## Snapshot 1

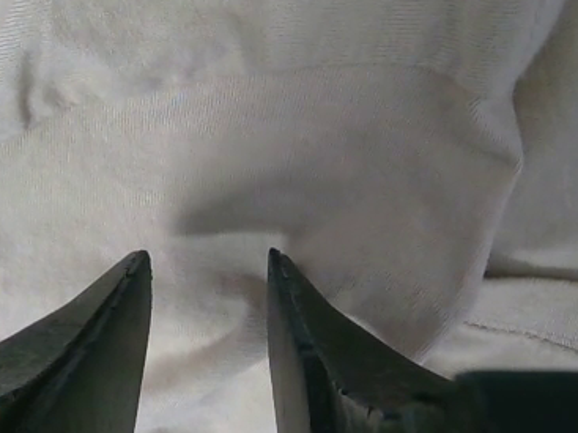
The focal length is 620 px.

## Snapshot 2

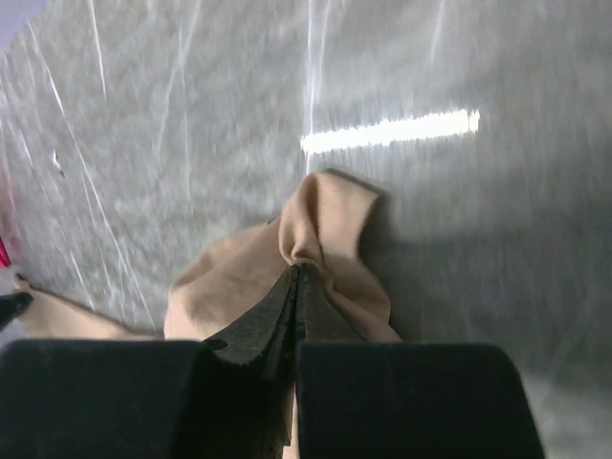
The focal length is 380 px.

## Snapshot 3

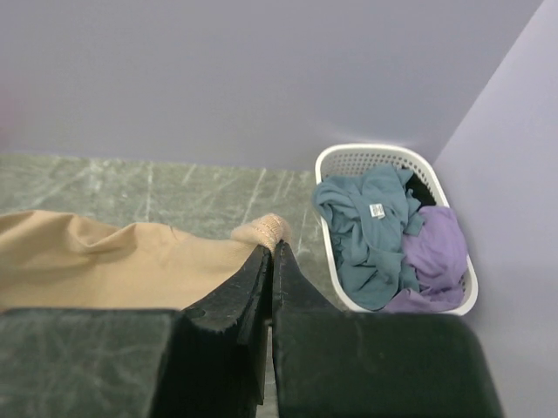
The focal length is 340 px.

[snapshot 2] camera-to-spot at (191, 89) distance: 17 centimetres
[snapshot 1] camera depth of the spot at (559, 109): 13 centimetres
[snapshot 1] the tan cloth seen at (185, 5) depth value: 13 centimetres
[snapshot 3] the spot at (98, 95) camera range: 60 centimetres
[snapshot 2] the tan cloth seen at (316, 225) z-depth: 14 centimetres
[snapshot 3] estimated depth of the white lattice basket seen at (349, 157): 70 centimetres
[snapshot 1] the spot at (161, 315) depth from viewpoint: 18 centimetres
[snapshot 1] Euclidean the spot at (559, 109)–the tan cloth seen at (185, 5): 8 centimetres
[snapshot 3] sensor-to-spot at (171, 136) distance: 68 centimetres
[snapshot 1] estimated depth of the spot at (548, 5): 12 centimetres
